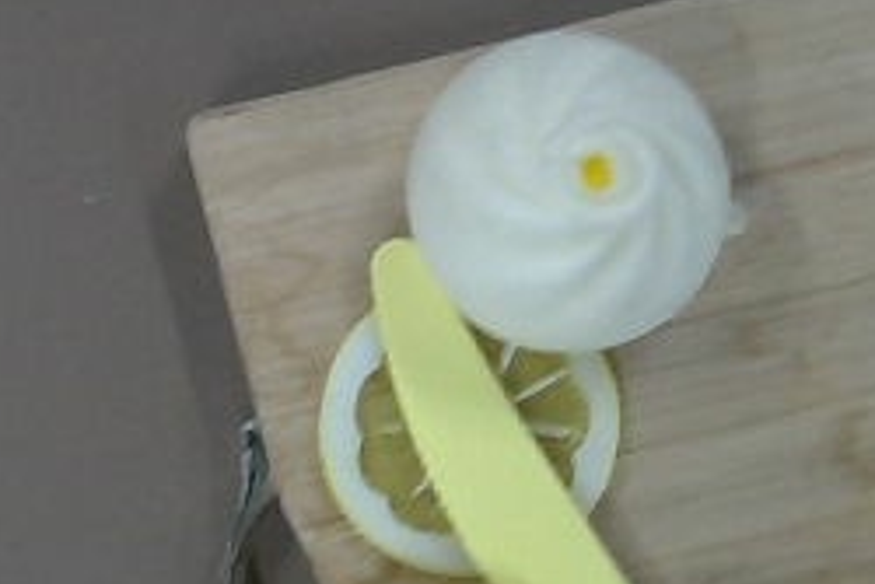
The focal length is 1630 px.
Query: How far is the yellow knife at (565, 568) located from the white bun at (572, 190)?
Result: I get 8 cm.
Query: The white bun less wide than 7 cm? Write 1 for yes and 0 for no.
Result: 1
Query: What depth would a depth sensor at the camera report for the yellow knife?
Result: Looks like 31 cm.
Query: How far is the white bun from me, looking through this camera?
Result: Around 28 cm.
